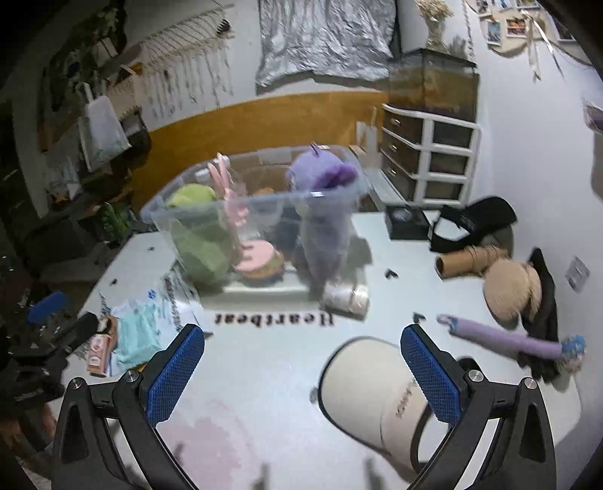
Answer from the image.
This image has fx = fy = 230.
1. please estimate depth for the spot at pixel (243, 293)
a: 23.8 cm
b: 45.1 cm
b
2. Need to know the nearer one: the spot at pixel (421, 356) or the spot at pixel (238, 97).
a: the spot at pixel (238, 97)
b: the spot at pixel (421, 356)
b
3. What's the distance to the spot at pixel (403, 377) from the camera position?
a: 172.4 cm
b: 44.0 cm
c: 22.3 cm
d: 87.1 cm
c
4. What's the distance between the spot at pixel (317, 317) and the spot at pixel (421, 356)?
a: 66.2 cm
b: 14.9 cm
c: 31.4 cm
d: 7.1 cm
c
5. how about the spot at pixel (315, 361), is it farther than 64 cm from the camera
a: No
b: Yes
a
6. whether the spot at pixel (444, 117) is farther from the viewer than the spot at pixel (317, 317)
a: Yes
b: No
a
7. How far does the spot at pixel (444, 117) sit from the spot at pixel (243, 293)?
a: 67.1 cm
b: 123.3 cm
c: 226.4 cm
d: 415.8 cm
a
